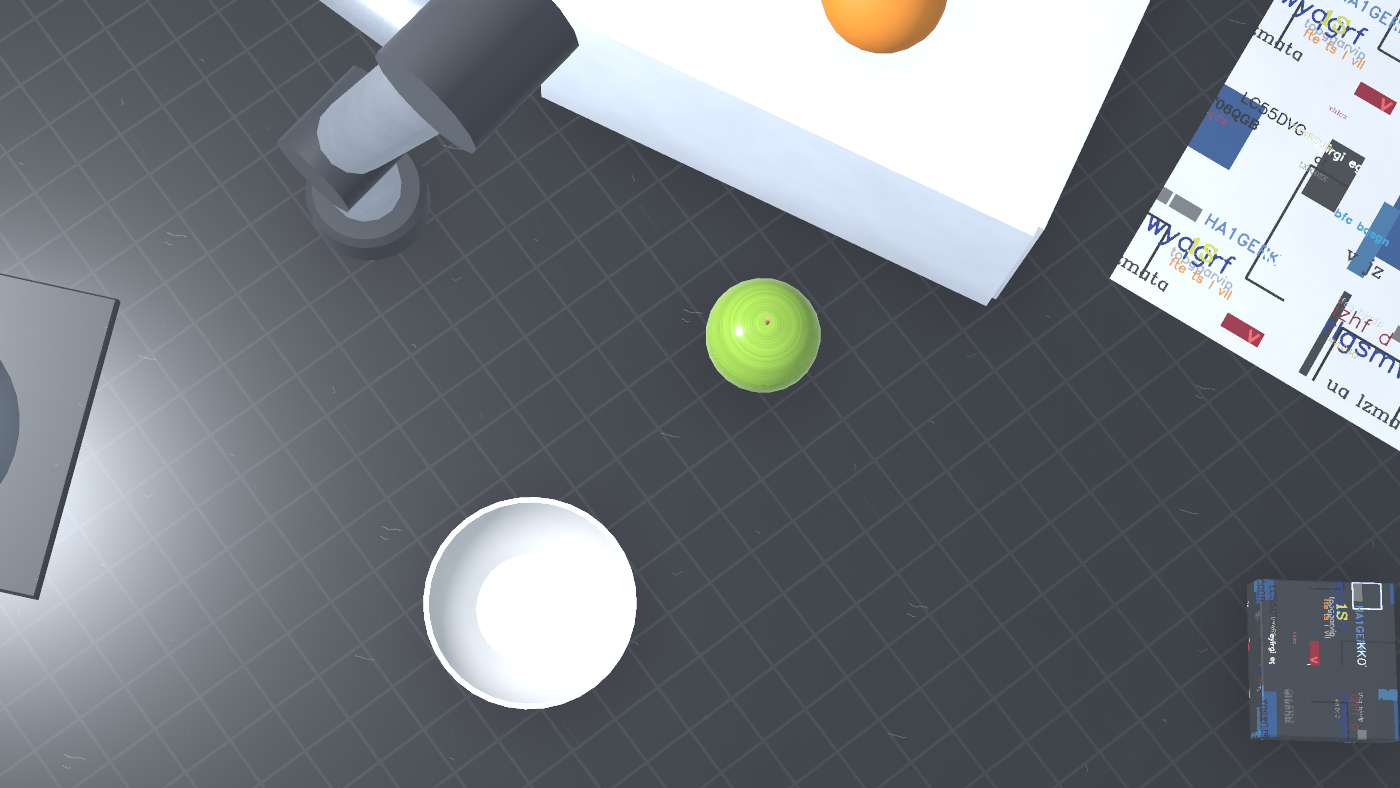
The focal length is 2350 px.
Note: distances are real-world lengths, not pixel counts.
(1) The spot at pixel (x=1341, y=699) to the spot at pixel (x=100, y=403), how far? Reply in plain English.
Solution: A straight line from the spot at pixel (x=1341, y=699) to the spot at pixel (x=100, y=403) would be 0.72 metres long.
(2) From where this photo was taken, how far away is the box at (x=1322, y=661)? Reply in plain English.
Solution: The box at (x=1322, y=661) lies at roughly 1.32 metres from the camera.
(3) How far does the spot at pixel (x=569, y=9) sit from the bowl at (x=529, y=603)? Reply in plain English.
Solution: A string stretched from the bowl at (x=529, y=603) to the spot at pixel (x=569, y=9) would measure 0.33 metres.
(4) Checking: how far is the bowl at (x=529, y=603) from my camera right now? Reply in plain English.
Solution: Seen from the camera, the bowl at (x=529, y=603) lies at a depth of 1.33 metres.
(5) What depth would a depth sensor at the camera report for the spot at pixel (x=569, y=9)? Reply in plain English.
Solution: The camera is separated from the spot at pixel (x=569, y=9) by 1.25 metres.
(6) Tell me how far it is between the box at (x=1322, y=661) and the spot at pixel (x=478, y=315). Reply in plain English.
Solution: The distance separating the box at (x=1322, y=661) and the spot at pixel (x=478, y=315) is roughly 0.52 metres.
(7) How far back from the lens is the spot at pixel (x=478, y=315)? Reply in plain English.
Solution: The spot at pixel (x=478, y=315) is at a depth of 1.37 metres.
